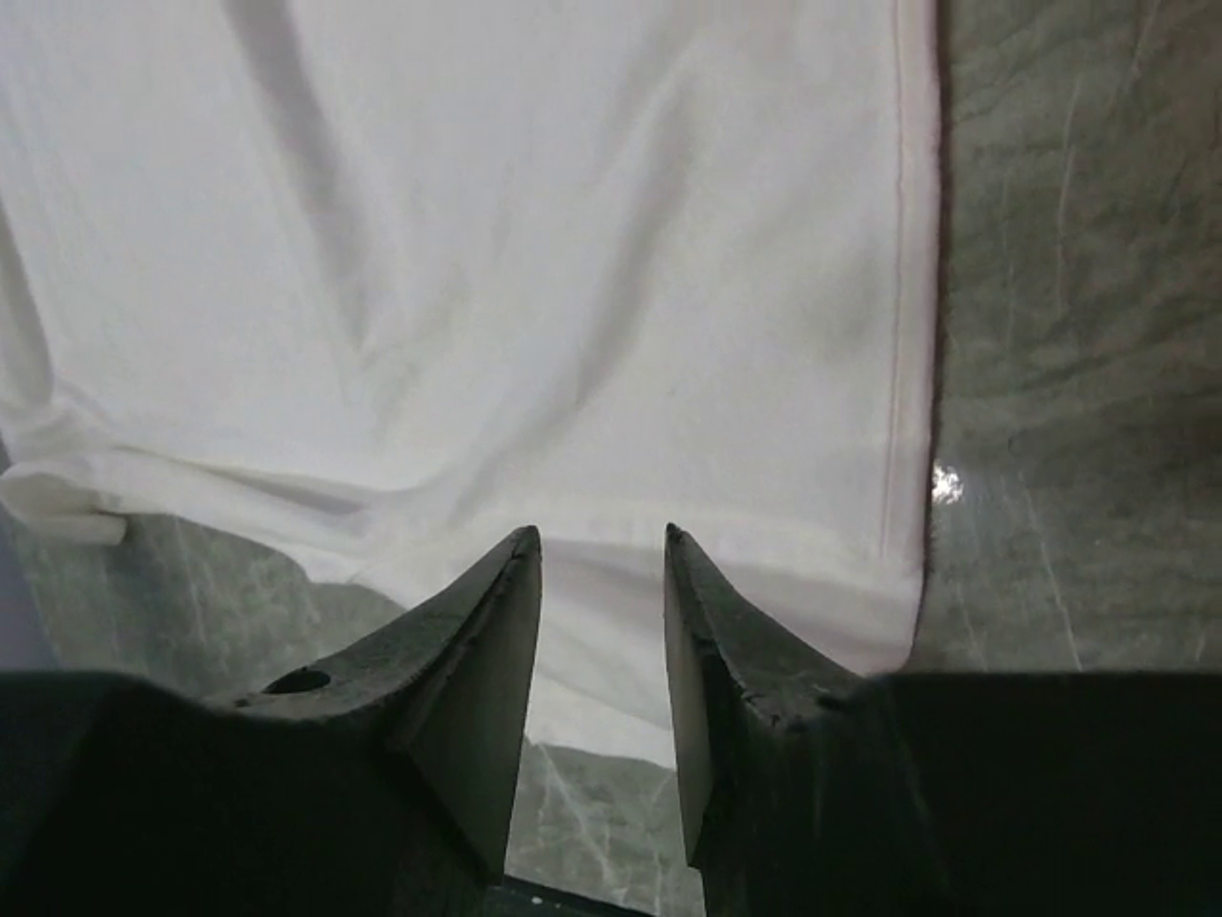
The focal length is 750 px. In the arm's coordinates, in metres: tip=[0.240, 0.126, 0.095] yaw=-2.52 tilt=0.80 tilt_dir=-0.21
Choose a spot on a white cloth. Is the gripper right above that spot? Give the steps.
White cloth: at (384, 285)
Spot straight below the gripper: (780, 444)
Error right in the picture: about -0.163 m
Error up in the picture: about 0.037 m
Picture right, in the arm's axes = (cos(yaw), sin(yaw)) = (cos(-2.52), sin(-2.52)) = (-0.813, -0.582)
Picture up, in the arm's axes = (-sin(yaw), cos(yaw)) = (0.582, -0.813)
Move = error right * picture right + error up * picture up = -0.163 * (-0.813, -0.582) + 0.037 * (0.582, -0.813) = (0.154, 0.065) m
Target = tip + move = (0.240, 0.126) + (0.154, 0.065) = (0.394, 0.191) m
Distance to move = sqrt(0.154^2 + 0.065^2) = 0.167 m
Lined up (within 0.02 m)? 0.167 >= 0.02, so no
